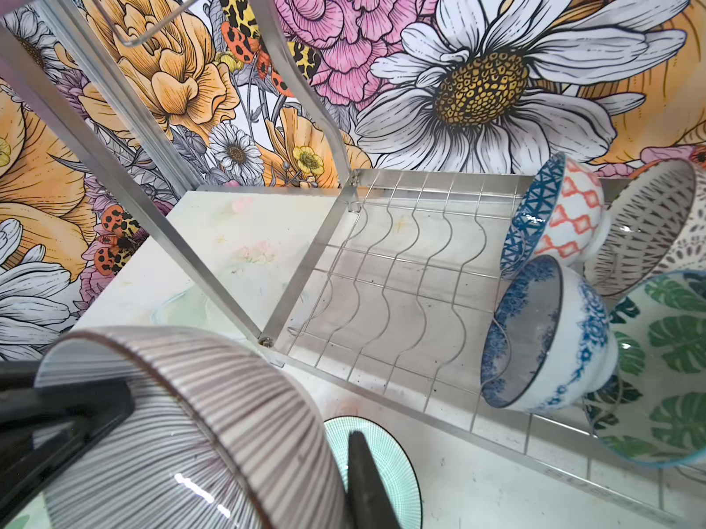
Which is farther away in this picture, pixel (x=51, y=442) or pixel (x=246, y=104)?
pixel (x=246, y=104)
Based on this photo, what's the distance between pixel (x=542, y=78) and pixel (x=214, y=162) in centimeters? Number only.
59.9
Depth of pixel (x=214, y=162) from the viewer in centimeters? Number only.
65.4
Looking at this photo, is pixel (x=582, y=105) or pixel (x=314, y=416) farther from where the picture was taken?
pixel (x=582, y=105)
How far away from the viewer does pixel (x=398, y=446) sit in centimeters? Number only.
23.3
